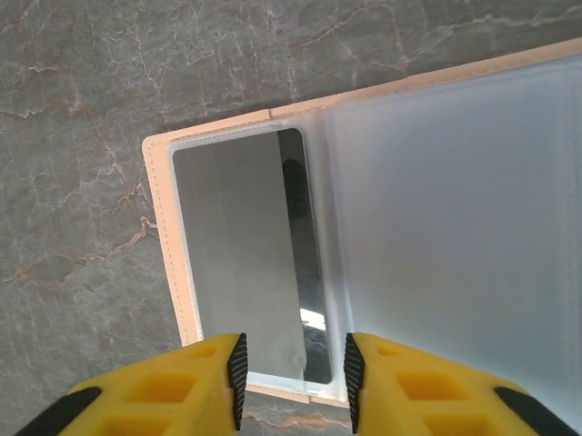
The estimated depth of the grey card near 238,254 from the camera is 5.0 inches.
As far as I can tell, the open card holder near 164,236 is 5.8 inches from the camera.
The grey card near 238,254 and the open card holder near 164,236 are 1.6 inches apart.
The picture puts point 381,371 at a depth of 2.7 inches.
